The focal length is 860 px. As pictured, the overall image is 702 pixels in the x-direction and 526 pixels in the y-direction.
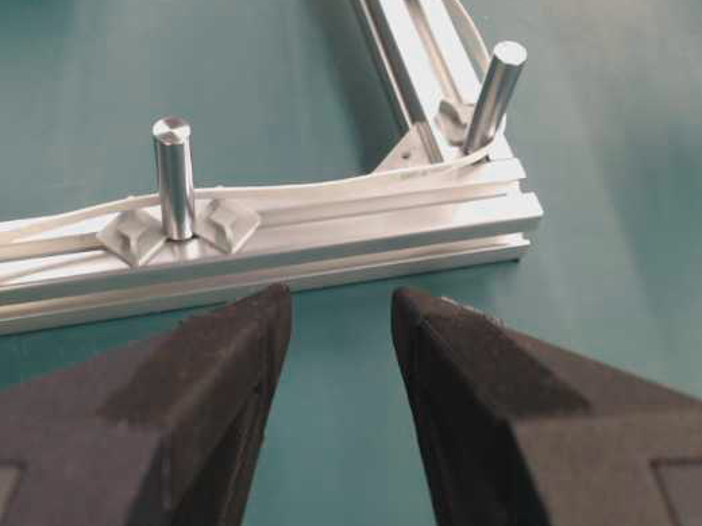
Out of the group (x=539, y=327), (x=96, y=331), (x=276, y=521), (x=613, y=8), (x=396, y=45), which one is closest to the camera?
(x=276, y=521)

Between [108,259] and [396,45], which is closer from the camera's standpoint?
[108,259]

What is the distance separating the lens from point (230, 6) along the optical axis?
42.5 cm

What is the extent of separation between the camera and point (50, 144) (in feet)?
1.182

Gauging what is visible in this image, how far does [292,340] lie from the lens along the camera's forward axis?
0.318 m

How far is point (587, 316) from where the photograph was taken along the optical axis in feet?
1.127

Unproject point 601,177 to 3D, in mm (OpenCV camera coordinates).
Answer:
(111, -38, 388)

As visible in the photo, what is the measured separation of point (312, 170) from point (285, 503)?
147 millimetres

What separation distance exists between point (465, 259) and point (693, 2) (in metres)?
0.232

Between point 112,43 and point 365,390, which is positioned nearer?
point 365,390

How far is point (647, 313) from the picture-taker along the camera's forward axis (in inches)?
13.70

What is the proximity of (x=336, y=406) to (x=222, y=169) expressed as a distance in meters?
0.119

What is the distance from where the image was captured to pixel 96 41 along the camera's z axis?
0.399 m

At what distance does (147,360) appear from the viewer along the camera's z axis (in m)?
0.100

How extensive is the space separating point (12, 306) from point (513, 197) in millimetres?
194

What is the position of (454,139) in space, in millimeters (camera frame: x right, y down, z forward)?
(42, -50, 351)

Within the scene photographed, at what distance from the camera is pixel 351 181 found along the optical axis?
1.078 ft

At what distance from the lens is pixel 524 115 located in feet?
1.330

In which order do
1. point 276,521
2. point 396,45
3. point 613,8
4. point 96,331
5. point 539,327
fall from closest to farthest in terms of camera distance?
point 276,521, point 96,331, point 539,327, point 396,45, point 613,8

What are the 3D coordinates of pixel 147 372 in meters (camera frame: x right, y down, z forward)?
(-0.023, 0.012, 0.096)

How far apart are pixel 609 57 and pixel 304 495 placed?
27.5cm

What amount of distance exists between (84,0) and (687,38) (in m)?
0.307

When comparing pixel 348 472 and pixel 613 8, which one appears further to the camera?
pixel 613 8
